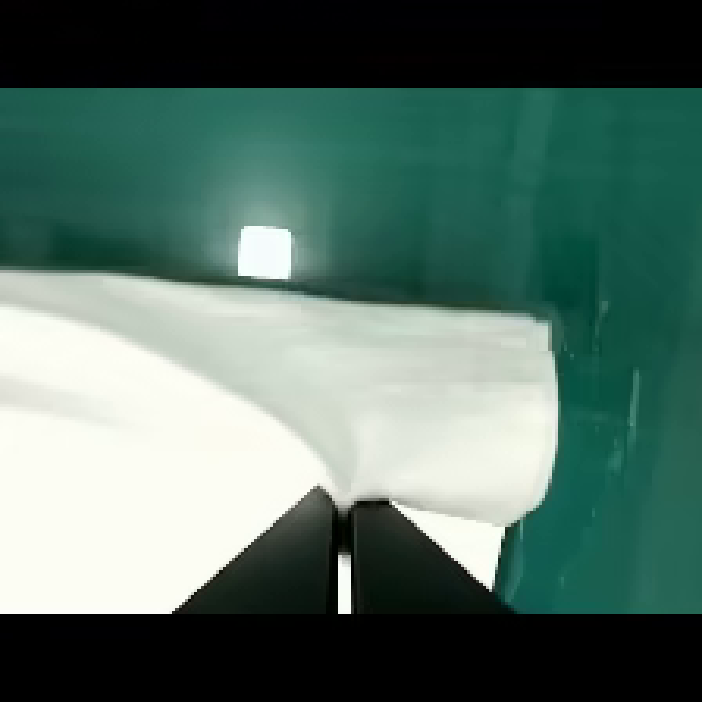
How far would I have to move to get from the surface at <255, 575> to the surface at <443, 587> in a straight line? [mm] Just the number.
30
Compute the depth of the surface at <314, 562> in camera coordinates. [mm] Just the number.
120
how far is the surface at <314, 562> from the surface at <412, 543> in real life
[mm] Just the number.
20
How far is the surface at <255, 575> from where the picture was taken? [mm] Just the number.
115
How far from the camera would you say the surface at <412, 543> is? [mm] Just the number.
130
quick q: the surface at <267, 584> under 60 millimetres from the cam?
no
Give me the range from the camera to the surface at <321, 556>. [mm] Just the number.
122
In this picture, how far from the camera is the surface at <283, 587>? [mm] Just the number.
111
